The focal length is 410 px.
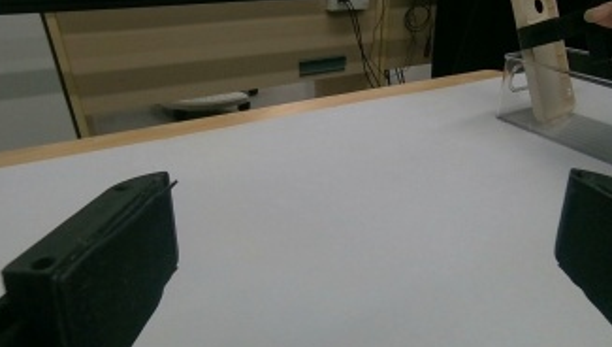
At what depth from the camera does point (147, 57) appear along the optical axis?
4.444 feet

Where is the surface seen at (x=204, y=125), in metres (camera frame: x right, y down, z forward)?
(-0.127, -0.060, 0.516)

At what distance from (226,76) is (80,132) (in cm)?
52.0

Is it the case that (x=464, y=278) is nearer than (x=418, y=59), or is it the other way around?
(x=464, y=278)

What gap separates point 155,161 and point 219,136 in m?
0.074

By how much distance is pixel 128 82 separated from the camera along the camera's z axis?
4.489 feet

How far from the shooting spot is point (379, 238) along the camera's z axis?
278mm

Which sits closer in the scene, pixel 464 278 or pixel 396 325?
pixel 396 325

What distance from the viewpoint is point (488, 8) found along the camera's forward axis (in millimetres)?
1242

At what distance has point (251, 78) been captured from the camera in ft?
5.063

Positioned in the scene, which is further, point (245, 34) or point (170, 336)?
point (245, 34)

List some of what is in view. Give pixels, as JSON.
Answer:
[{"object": "clear plastic rack", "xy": [601, 114]}]

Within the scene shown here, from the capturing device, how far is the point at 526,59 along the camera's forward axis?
0.420 meters

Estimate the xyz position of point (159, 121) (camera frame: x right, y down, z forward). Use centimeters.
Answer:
(-73.0, -26.0, 206.0)

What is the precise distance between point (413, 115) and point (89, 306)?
456 mm

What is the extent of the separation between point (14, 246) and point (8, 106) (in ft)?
3.896

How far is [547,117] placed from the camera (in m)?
0.413

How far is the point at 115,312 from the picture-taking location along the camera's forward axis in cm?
7.2
